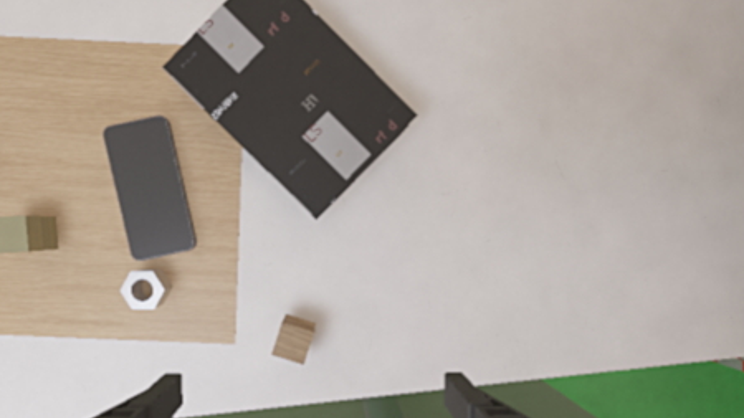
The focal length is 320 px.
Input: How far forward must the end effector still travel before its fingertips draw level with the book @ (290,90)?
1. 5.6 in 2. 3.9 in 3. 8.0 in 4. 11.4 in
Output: 3. 8.0 in
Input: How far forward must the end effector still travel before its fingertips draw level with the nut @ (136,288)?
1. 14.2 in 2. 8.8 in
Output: 2. 8.8 in
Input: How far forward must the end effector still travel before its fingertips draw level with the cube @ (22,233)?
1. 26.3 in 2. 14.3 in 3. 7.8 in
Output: 3. 7.8 in
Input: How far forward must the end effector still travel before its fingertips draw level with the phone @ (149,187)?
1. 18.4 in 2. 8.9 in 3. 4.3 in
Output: 2. 8.9 in
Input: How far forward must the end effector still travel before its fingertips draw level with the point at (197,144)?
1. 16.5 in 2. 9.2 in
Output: 2. 9.2 in
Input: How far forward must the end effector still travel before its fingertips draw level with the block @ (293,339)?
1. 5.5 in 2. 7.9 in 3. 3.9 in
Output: 2. 7.9 in
